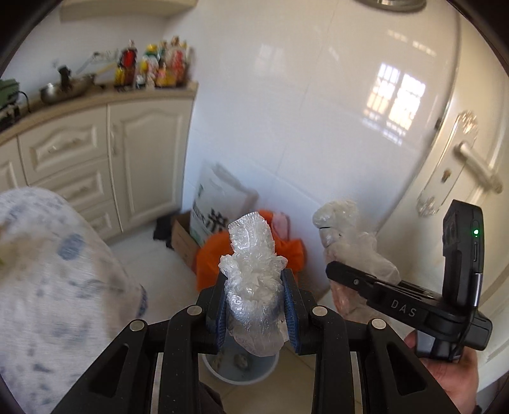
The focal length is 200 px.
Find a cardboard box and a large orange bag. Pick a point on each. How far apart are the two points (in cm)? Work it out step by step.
Cardboard box: at (184, 245), depth ≈ 100.0 cm
Large orange bag: at (218, 246), depth ≈ 66.3 cm
Gap across the image ≈ 24.8 cm
Depth gap = 100.0 - 66.3 = 33.7 cm
Distance = sqrt(gap across the image^2 + depth gap^2) = sqrt(24.8^2 + 33.7^2) = 41.8 cm
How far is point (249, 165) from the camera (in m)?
0.801
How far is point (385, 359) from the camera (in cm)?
4.5
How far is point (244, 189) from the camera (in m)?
0.757
